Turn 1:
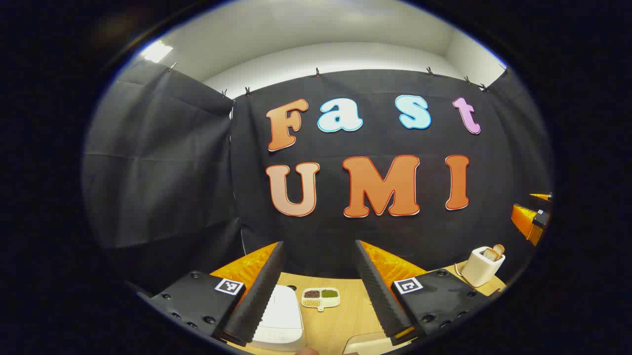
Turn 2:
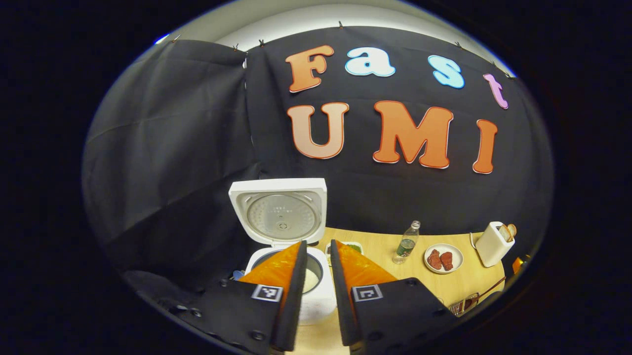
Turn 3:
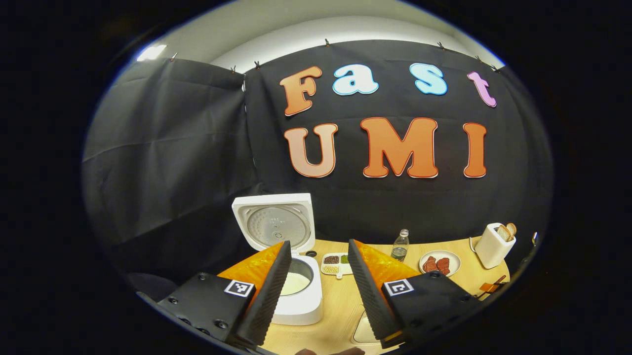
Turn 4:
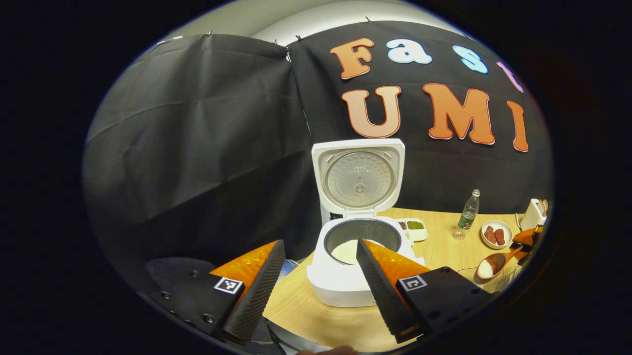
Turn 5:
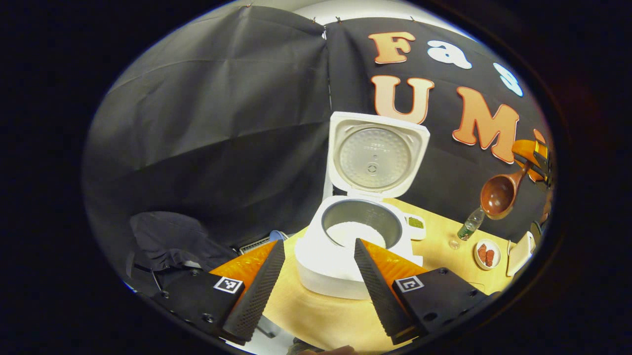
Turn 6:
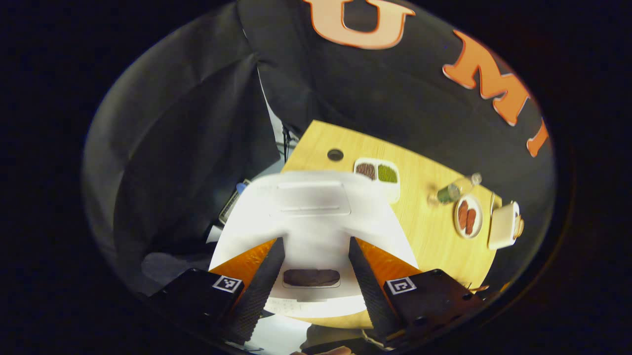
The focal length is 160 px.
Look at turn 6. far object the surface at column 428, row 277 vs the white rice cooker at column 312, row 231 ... the white rice cooker at column 312, row 231
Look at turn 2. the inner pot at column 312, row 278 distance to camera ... 42.3cm
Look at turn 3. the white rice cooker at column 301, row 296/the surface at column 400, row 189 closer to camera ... the white rice cooker at column 301, row 296
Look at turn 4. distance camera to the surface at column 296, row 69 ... 89.5cm
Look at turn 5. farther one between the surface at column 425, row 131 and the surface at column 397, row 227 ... the surface at column 397, row 227
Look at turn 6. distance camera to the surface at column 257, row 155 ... 106.4cm
